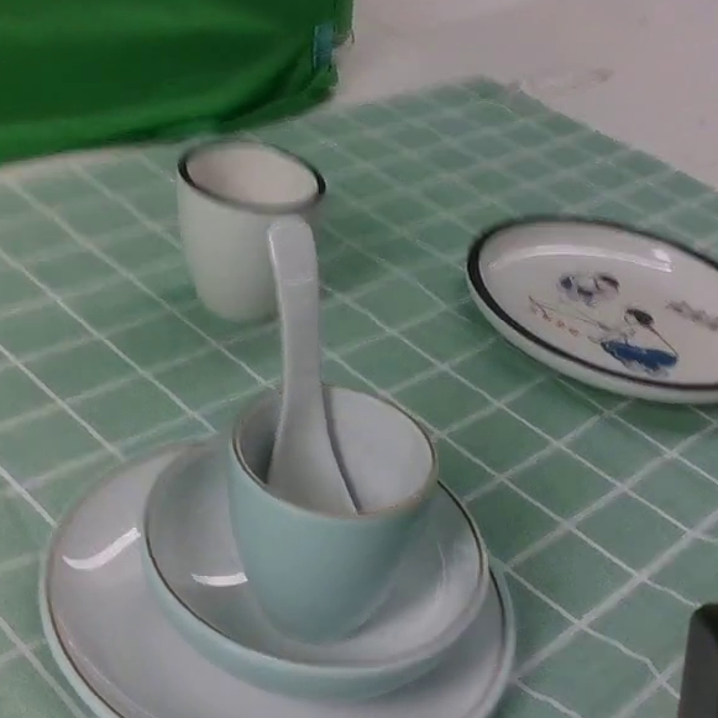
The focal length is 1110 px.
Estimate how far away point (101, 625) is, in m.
0.407
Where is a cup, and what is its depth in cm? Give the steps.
Location: (319, 557)
Opposite edges: (230, 518), (426, 509)
Apparent span = √((426 - 230)² + (518 - 509)²) = 196 px
Physical span ≈ 6.9 cm
Depth = focal length · physical span / apparent span = 1110 · 6.9 / 196 = 39.1 cm
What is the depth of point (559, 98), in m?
0.994
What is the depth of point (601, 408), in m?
0.609
